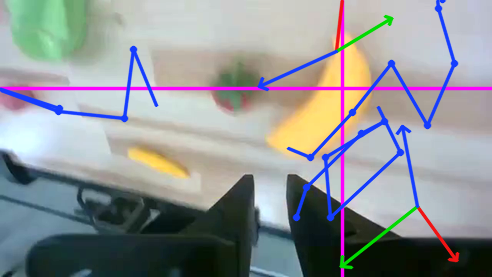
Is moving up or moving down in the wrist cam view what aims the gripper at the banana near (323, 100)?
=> up
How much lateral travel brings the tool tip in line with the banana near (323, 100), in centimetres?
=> right: 4.0
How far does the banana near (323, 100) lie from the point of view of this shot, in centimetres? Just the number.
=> 16.6
